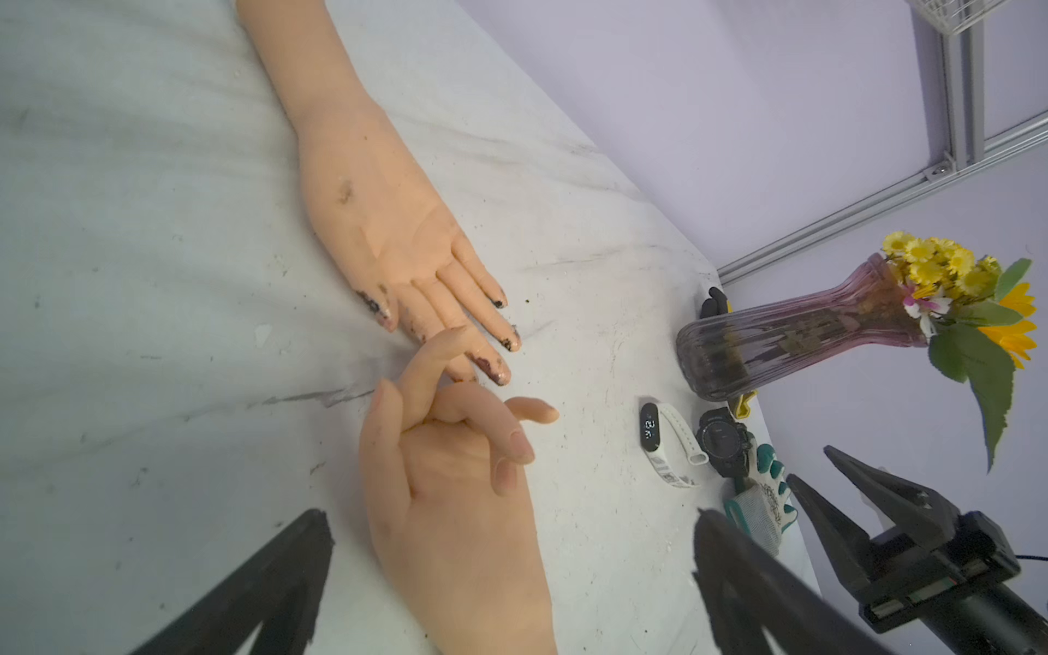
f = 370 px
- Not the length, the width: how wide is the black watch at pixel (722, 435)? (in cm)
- Somewhere near 4.9 cm.
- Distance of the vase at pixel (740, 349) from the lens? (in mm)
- 452 mm or so.
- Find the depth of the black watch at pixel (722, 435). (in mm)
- Approximately 417 mm.
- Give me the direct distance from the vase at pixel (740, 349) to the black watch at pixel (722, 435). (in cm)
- Approximately 10.5 cm.
